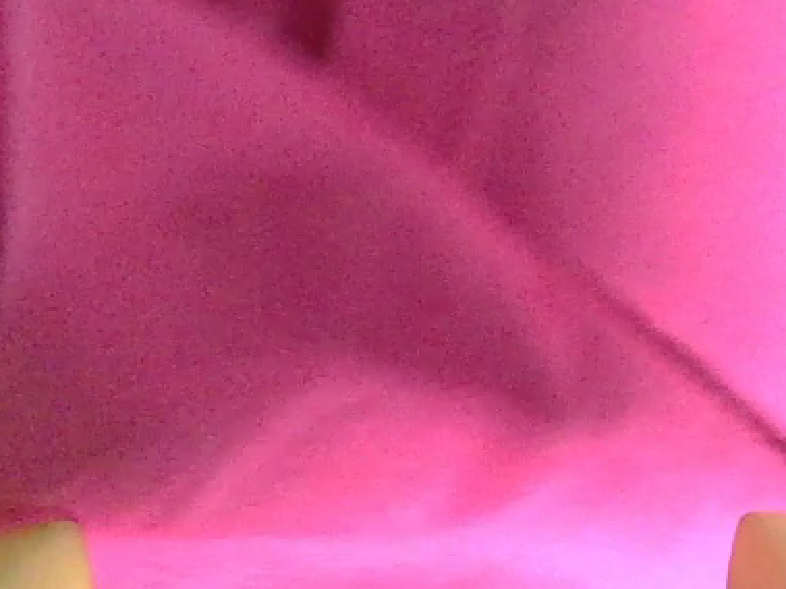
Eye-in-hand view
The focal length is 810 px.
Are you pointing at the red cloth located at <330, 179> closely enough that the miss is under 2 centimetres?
No
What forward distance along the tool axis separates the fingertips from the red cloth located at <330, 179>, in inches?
0.8 inches
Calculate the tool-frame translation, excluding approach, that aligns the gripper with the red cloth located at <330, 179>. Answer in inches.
0.4 inches left and 1.5 inches up
